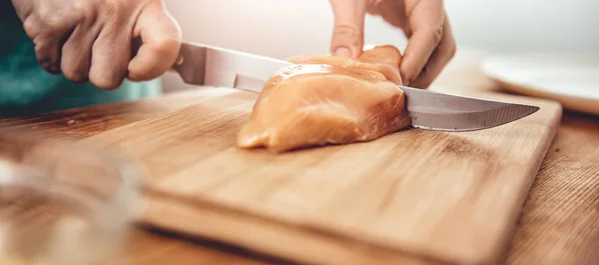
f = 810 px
the depth at the raw chicken breast? I need it in centimeters.

45.0 cm.

Distance of the knife located at (415, 99) from the lens? I need it in centimeters.

48.6 cm.

